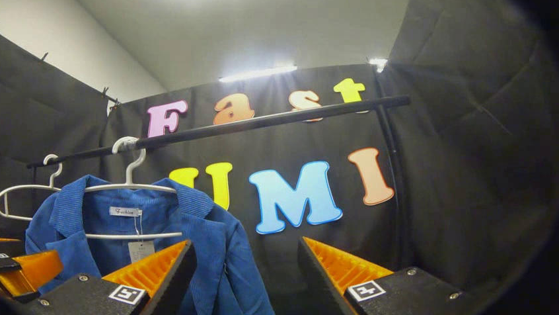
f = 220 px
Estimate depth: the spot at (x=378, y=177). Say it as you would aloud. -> eight hundred ninety-eight millimetres
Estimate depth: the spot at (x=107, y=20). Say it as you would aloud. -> one thousand eighty-one millimetres
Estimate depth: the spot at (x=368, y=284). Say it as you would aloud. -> seventy-four millimetres
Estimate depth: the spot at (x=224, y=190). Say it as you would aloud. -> nine hundred twenty-five millimetres
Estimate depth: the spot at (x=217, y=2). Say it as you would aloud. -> one thousand three hundred eighty-six millimetres
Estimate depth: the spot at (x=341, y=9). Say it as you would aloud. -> one thousand six hundred fifty-five millimetres
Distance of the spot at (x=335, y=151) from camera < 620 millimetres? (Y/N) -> N
